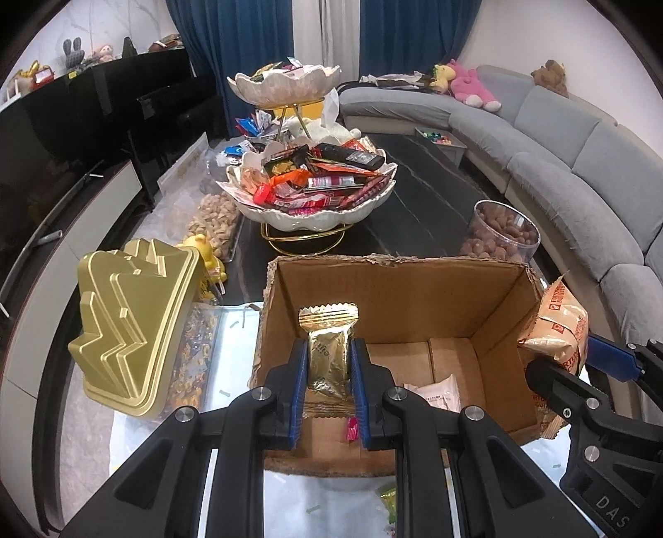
The depth of the spot at column 497, row 239 is 22.9 centimetres.
The scene depth at the spot at column 197, row 287 is 26.7 centimetres.
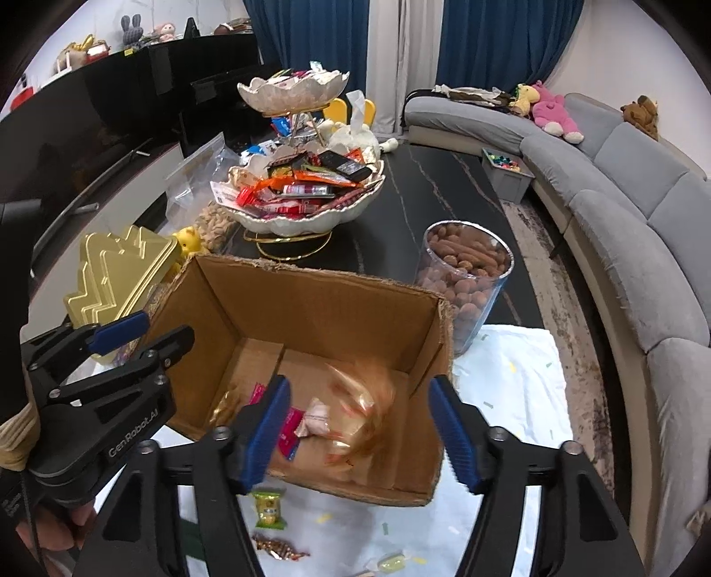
The depth of the spot at column 367, row 97 is 180.5 centimetres.
The scene depth at the spot at column 427, row 424 is 18.1 centimetres.
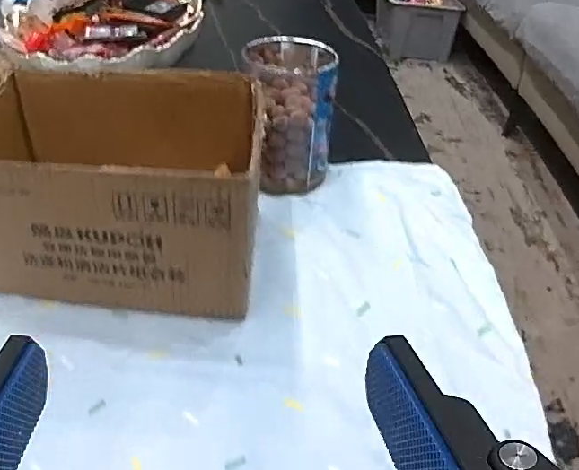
The depth of the spot at column 147, row 116 is 47.9 centimetres.
The scene depth at the spot at column 133, row 13 is 66.4 centimetres.
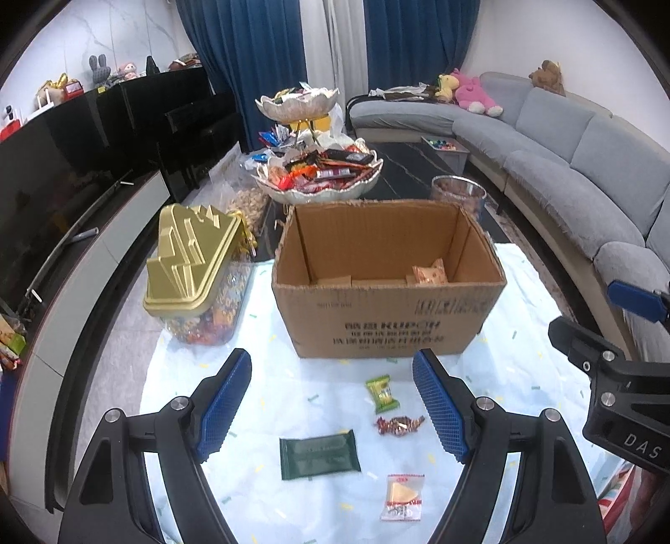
The depth of the spot at column 284, row 456 is 24.5 centimetres.
The scene depth at the spot at column 137, row 183 is 116.3 centimetres.
